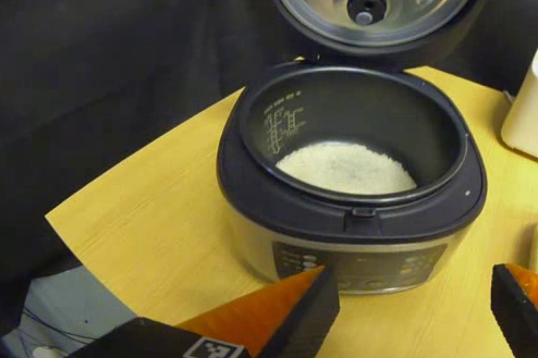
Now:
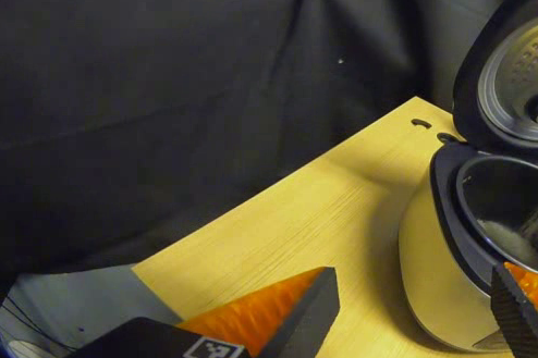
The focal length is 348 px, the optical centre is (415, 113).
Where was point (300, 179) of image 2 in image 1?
[188, 126]
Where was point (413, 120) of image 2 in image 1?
hidden
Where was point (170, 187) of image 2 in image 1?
hidden
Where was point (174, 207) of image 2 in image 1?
hidden
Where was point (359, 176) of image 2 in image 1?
hidden
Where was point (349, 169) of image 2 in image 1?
hidden
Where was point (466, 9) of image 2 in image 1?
out of view
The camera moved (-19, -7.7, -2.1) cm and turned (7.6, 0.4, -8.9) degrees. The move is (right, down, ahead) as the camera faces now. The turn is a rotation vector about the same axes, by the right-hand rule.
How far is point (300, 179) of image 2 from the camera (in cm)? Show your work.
In image 1: (188, 126)
Lens distortion: too large to triangulate
Depth ≈ 46.6 cm
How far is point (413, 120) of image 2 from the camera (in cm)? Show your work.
In image 1: hidden, so can't triangulate
Depth ≈ 78.2 cm
